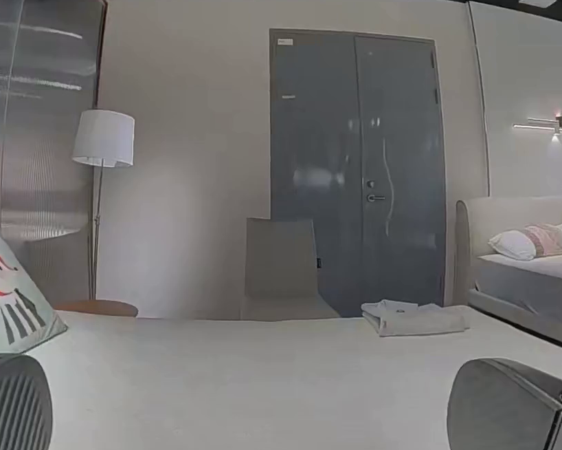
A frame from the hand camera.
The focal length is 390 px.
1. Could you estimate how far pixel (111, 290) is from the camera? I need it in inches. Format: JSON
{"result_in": 108.0}
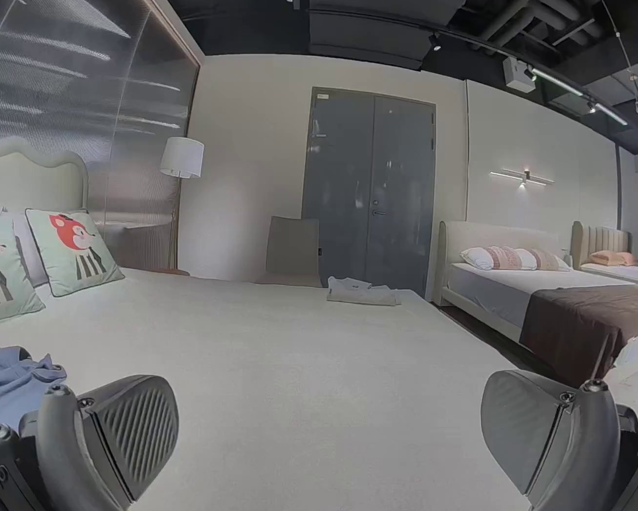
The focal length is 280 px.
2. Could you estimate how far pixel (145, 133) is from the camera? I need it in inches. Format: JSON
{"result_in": 78.3}
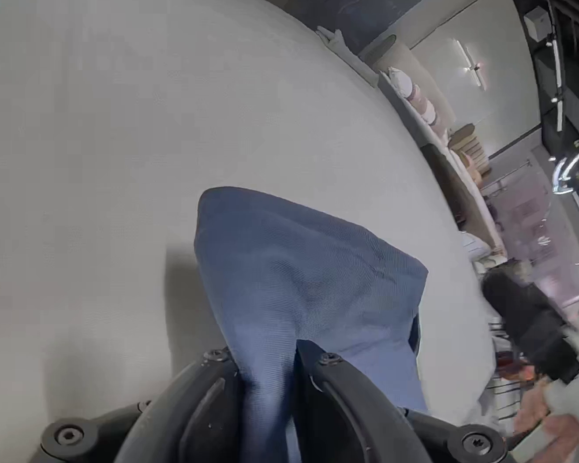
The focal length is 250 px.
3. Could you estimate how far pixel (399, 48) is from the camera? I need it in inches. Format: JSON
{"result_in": 86.2}
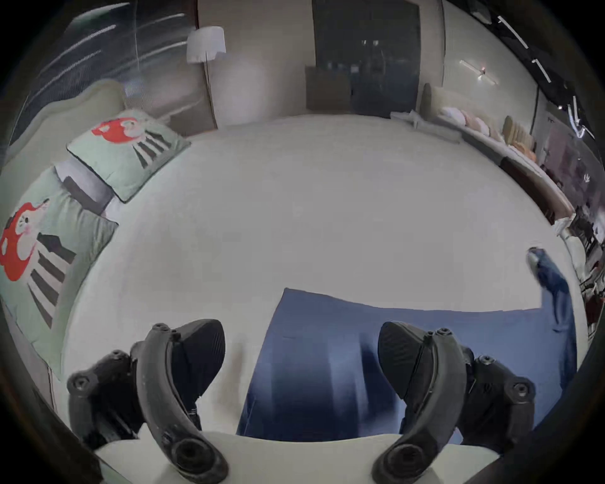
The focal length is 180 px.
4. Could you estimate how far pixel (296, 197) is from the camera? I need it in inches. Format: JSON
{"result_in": 11.0}
